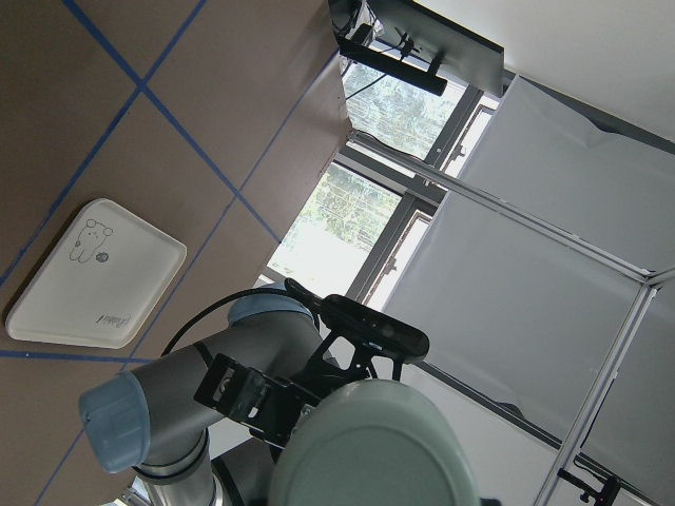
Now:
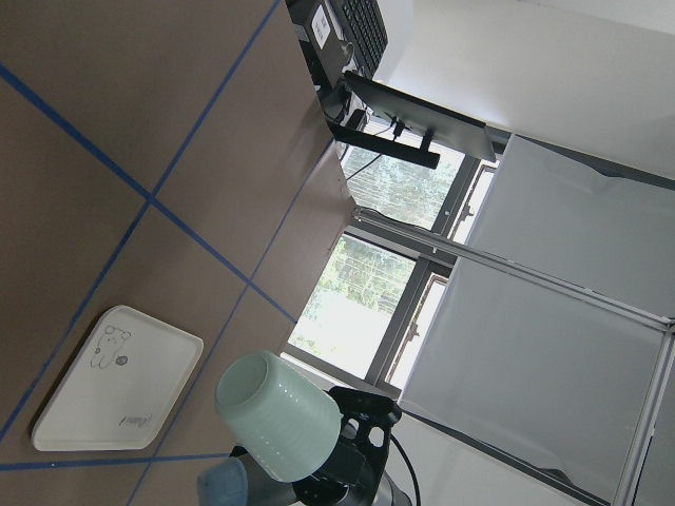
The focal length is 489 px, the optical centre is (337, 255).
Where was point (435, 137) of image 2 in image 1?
[444, 61]
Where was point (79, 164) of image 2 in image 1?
[66, 33]
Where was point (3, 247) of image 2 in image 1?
out of view
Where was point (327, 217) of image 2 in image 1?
[322, 136]
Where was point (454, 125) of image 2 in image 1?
[468, 48]
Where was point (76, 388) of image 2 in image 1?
[54, 280]
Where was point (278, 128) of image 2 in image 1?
[283, 27]
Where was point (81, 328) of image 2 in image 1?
[62, 217]
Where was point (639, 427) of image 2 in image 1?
[603, 369]
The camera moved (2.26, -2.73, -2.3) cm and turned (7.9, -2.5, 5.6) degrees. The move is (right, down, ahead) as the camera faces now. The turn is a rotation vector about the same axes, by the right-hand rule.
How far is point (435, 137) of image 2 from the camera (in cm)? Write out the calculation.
Match in image 1: (444, 61)
Lens distortion: small
With the camera's turn undone = (444, 61) rotated by (-7.9, 2.5, -5.6) degrees = (446, 124)
Shift in y = 124 - 137 = -13 px
Pixels from centre = 124 - 255 = -131 px
Depth = (focal length · move down - pixels from centre · move ahead) / shift = (489 · (-2.73) - (-131) · (-2.3)) / (-13) = (-1334.97 - 301.3) / (-13) = -1636.27 / (-13) = 125.9 cm
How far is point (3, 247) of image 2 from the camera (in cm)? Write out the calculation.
Match in image 1: out of view, so can't triangulate
Depth by eye ≈ 52.6 cm
